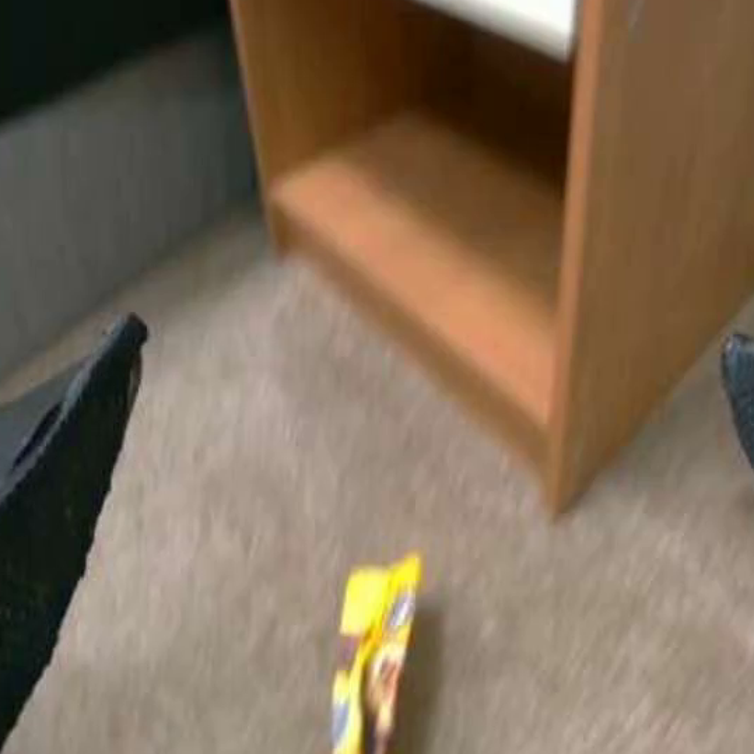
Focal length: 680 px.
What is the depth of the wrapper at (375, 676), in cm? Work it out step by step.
Actual size ≈ 3.8 cm
Opposite edges: (336, 672), (400, 680)
Size in pixels = √((400 − 336)² + (680 − 672)²) = 64 px
Depth = focal length × actual size ÷ size in pixels = 680 × 3.8 ÷ 64 = 40.4 cm
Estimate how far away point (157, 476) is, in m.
0.536
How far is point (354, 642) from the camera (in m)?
0.398
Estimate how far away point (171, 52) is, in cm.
64.1
